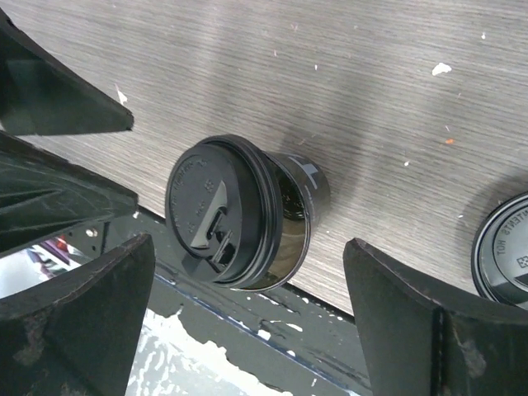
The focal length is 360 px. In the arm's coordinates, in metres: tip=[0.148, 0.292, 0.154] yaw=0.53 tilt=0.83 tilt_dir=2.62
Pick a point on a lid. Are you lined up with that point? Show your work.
Lid: at (222, 195)
Where the gripper would land if lowered straight down: (285, 225)
Gap right in the picture ≈ -0.034 m
Gap up in the picture ≈ 0.013 m
Picture right, in the arm's axes = (cos(yaw), sin(yaw)) = (cos(0.53), sin(0.53)) = (0.863, 0.506)
Picture up, in the arm's axes = (-sin(yaw), cos(yaw)) = (-0.506, 0.863)
Move = gap right × picture right + gap up × picture up = -0.034 × (0.863, 0.506) + 0.013 × (-0.506, 0.863) = (-0.036, -0.006) m
New position = tip + move = (0.148, 0.292) + (-0.036, -0.006) = (0.112, 0.286) m
Distance to move = √((-0.036)² + (-0.006)²) = 0.036 m
Lined up (within 0.02 m)? 0.036 ≥ 0.02, so no
